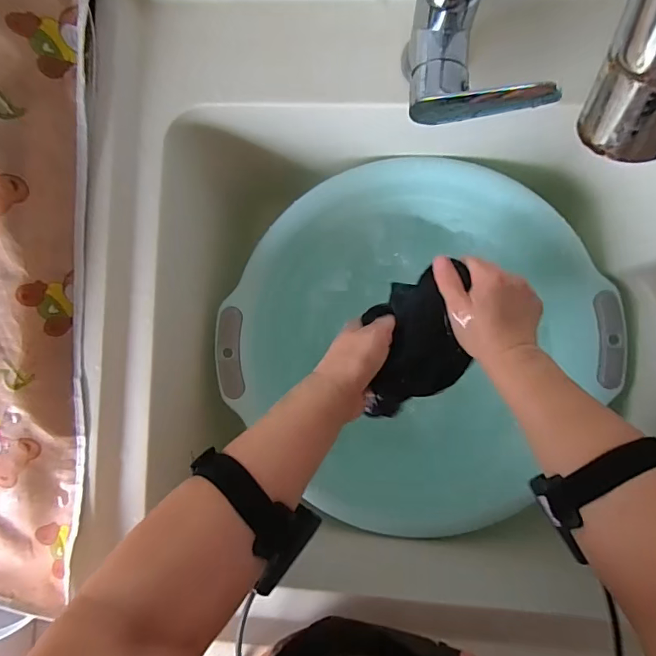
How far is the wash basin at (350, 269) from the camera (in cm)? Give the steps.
Opposite edges: (215, 346), (627, 346)
Real size: about 45.3 cm
Size in pixels = 627 - 215 = 412 px
Focal length: about 440 px
Depth = focal length * real size / size in pixels = 440 * 45.3 / 412 = 48.4 cm
